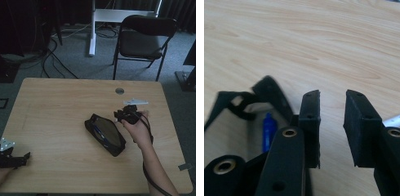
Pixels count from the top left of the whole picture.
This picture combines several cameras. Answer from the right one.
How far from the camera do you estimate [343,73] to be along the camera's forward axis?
25.8 cm

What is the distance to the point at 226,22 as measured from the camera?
0.39 meters

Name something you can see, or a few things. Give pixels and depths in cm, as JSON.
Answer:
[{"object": "blue pen", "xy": [268, 130], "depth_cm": 22.4}]

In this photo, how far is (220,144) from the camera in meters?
0.23

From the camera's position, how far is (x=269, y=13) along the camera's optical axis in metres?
0.38

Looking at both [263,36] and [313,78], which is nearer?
[313,78]

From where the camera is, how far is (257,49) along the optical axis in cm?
32.3

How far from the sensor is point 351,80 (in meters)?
0.25

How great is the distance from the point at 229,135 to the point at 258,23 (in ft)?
0.78

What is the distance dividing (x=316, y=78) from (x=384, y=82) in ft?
0.32

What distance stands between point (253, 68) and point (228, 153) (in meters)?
0.14

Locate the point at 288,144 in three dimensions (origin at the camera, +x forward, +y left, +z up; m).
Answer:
(0.069, 0.005, -0.018)

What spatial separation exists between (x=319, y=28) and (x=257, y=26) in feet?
0.42

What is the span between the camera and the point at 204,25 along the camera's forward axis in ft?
1.31

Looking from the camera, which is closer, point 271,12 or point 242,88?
point 242,88

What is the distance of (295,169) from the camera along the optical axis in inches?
2.24

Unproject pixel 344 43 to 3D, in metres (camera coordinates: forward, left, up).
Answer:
(0.290, -0.072, 0.090)

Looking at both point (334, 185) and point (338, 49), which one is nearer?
point (334, 185)
